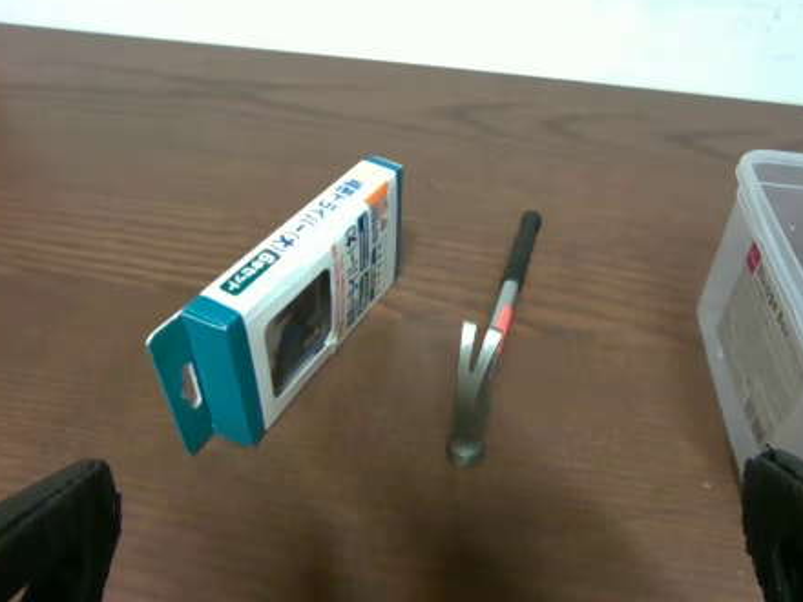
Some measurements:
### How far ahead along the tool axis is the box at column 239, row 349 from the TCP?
That'd be 11.8 centimeters.

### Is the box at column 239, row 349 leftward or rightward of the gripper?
Left, no doubt.

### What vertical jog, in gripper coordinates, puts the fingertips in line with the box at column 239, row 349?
The gripper should go 5.2 centimeters down.

